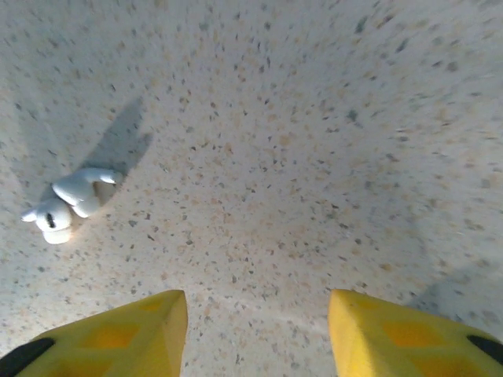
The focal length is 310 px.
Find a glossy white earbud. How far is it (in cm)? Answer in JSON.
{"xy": [51, 215], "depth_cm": 14.7}
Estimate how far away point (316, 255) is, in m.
0.123
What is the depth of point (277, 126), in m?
0.122
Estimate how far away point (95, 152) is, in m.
0.152
